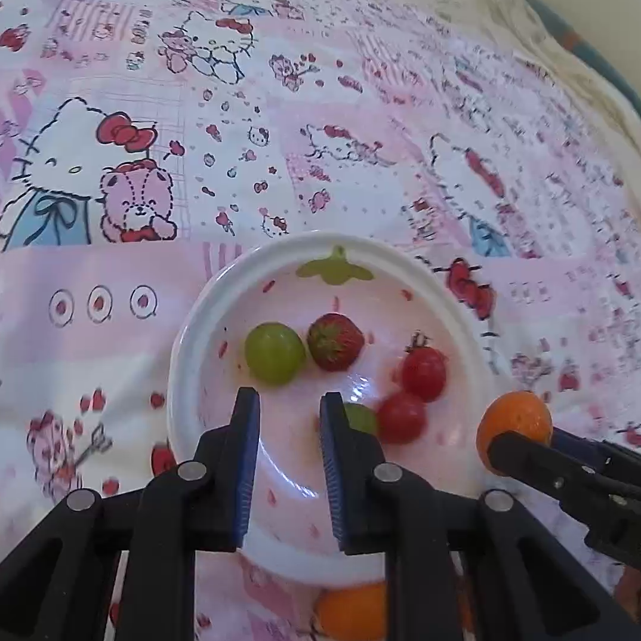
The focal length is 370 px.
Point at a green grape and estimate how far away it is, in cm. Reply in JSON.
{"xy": [273, 347], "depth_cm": 18.0}
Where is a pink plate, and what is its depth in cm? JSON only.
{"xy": [376, 285], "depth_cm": 23.0}
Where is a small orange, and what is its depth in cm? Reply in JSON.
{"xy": [522, 412], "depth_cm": 13.9}
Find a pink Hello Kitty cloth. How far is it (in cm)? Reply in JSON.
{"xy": [134, 116], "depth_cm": 21.7}
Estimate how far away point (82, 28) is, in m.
0.218
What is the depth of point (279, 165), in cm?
23.8
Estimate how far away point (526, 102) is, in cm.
46.9
